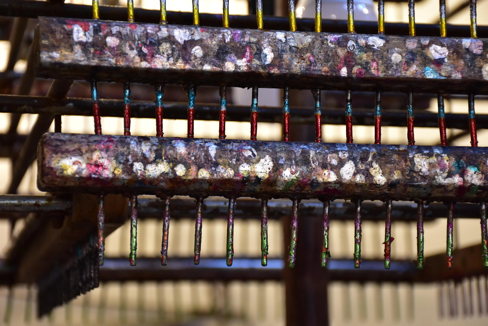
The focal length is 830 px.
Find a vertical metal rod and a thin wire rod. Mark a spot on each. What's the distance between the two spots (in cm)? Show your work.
Vertical metal rod: at (133, 230), depth: about 73.6 cm
Thin wire rod: at (165, 229), depth: about 73.2 cm
Gap across the image: about 2.9 cm
Depth gap = 73.6 - 73.2 = 0.4 cm
Distance = sqrt(gap across the image^2 + depth gap^2) = sqrt(2.9^2 + 0.4^2) = 2.9 cm
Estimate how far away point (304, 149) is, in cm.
73.7
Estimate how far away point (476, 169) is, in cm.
75.5
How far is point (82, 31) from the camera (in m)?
0.717
